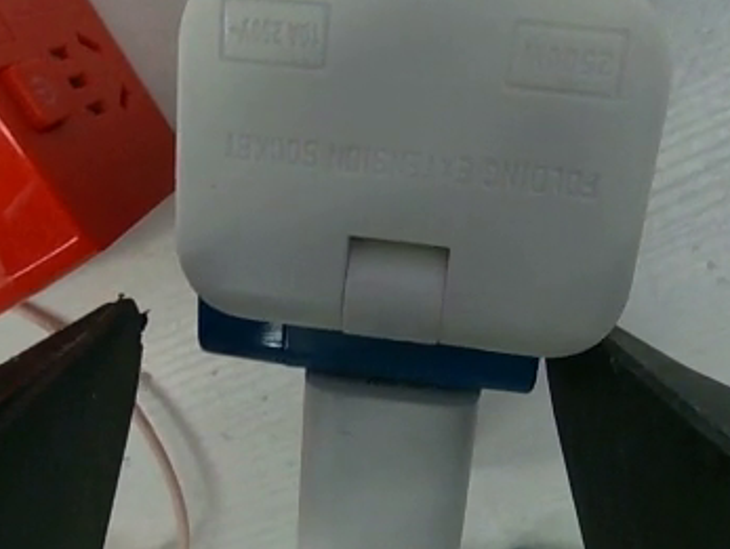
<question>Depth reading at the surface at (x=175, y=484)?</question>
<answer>22.4cm</answer>
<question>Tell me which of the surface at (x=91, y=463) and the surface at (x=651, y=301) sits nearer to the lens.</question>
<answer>The surface at (x=91, y=463)</answer>
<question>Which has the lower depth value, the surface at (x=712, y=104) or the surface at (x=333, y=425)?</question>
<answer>The surface at (x=333, y=425)</answer>
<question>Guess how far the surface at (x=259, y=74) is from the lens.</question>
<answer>11.0cm</answer>
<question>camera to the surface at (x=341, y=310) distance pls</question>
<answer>12.0cm</answer>
